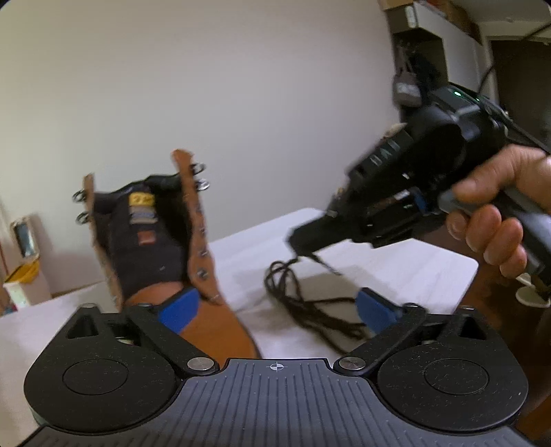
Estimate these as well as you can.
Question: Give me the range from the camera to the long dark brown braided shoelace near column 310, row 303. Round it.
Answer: 11 inches

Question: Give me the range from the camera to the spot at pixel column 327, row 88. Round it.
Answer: 62 inches

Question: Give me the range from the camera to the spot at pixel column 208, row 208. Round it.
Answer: 61 inches

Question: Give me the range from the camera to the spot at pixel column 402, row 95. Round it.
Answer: 68 inches

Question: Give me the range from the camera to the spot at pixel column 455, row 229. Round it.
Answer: 6 inches

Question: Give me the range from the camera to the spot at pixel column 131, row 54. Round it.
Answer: 41 inches

